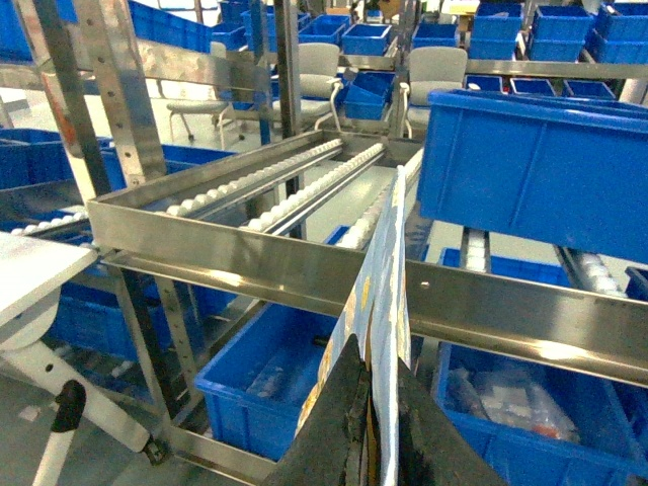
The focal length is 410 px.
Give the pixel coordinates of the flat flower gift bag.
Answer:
(390, 253)

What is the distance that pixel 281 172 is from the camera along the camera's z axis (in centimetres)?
104.5

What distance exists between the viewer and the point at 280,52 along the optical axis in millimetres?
1149

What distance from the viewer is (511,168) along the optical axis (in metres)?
0.534

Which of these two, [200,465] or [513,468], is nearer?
[513,468]

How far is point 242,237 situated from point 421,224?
0.295 m

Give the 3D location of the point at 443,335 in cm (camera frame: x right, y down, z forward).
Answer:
(13.9, 10.4, 49.7)

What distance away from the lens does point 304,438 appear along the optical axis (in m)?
0.066

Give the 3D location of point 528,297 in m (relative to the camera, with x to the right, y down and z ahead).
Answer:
(0.217, 0.051, 0.446)

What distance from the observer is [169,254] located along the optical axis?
0.598 m

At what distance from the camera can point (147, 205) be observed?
2.387ft

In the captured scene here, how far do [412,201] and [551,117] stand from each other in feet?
1.208

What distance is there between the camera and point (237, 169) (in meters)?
0.993

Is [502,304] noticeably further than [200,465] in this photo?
No

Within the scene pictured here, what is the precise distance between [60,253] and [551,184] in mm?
877

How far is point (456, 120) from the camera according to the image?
531 mm

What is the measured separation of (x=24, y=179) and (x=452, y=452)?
1.703 meters

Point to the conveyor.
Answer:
[274, 181]

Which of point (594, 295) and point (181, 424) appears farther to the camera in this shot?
point (181, 424)
